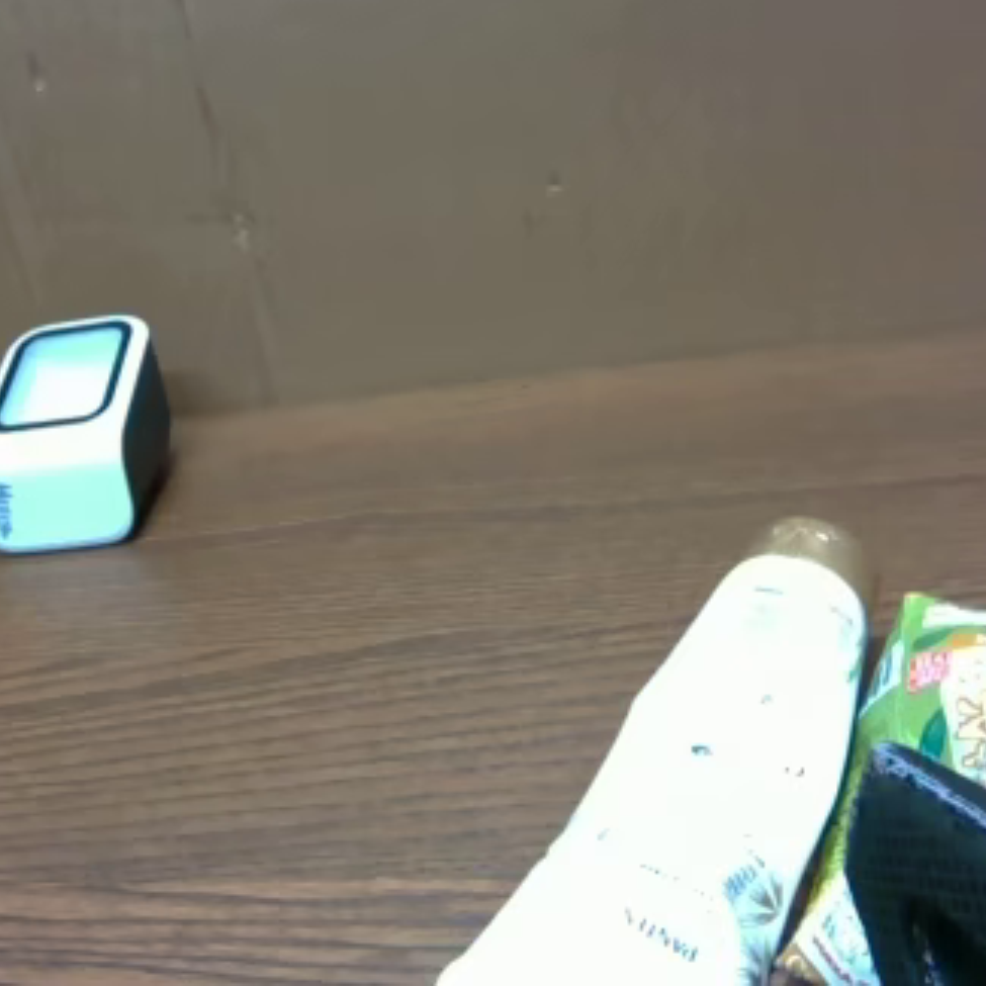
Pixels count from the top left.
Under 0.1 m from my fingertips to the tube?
No.
